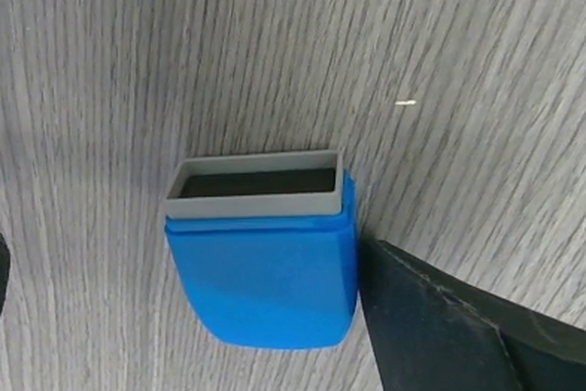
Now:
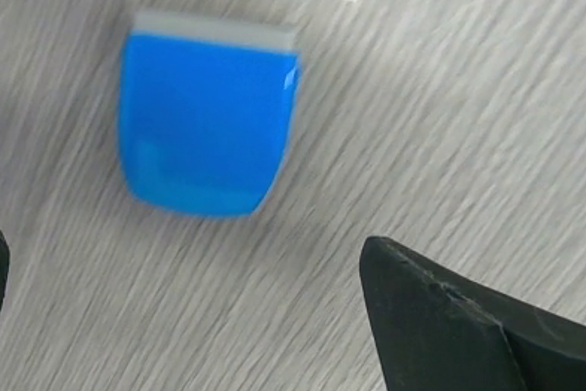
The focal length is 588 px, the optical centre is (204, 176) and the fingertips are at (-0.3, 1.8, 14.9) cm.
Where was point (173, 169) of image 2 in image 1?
[246, 327]
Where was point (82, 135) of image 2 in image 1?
[164, 268]
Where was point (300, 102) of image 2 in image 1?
[371, 214]
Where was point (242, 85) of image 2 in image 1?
[291, 255]
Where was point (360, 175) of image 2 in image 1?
[458, 268]
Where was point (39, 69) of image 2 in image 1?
[105, 223]
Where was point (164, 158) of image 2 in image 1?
[236, 318]
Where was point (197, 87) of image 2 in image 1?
[246, 261]
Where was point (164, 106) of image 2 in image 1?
[220, 280]
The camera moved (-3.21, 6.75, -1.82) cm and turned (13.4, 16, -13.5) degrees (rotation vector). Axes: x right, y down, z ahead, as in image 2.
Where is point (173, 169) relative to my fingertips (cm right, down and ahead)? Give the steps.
Same point in image 1: (246, 327)
Lens distortion: small
Corrected for the turn = (246, 327) rotated by (-13.4, -16, 13.5) degrees = (17, 479)
Shift in y = 479 - 169 = 310 px
Pixels from centre = 479 - 176 = 303 px
Depth = (focal length * move down - pixels from centre * move ahead) / shift = (588 * 6.75 - 303 * (-1.82)) / 310 = (3969 - (-551.46)) / 310 = 4520.46 / 310 = 14.6 cm
Right of the camera = (x - centre x) * depth / focal length = (173 - 204) * 14.6 / 588 = -0.8 cm
Down from the camera = (y - centre y) * depth / focal length = (169 - 176) * 14.6 / 588 = -0.2 cm
From the fingertips = (right, down, depth) - fingertips = (-0.8, -0.2, 14.6) - (-0.3, 1.8, 14.9) = (-0.5, -2.0, -0.3) cm
Between the fingers? maybe
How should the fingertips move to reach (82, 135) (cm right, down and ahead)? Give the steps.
Same point in image 1: (164, 268)
Lens distortion: small
Corrected for the turn = (164, 268) rotated by (-13.4, -16, 13.5) degrees = (-59, 393)
Shift in y = 393 - 135 = 258 px
Pixels from centre = 393 - 176 = 217 px
Depth = (focal length * move down - pixels from centre * move ahead) / shift = (588 * 6.75 - 217 * (-1.82)) / 258 = (3969 - (-394.94)) / 258 = 4363.94 / 258 = 16.9 cm
Right of the camera = (x - centre x) * depth / focal length = (82 - 204) * 16.9 / 588 = -3.5 cm
Down from the camera = (y - centre y) * depth / focal length = (135 - 176) * 16.9 / 588 = -1.2 cm
From the fingertips = (right, down, depth) - fingertips = (-3.5, -1.2, 16.9) - (-0.3, 1.8, 14.9) = (-3.2, -3.0, 2.0) cm
Between the fingers? no
